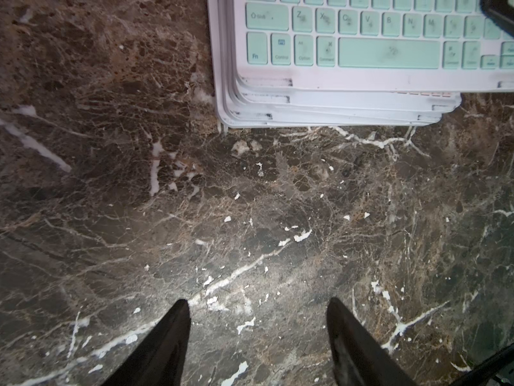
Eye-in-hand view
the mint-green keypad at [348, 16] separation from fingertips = 20 cm
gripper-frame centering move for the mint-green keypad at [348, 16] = right 7 cm, up 12 cm
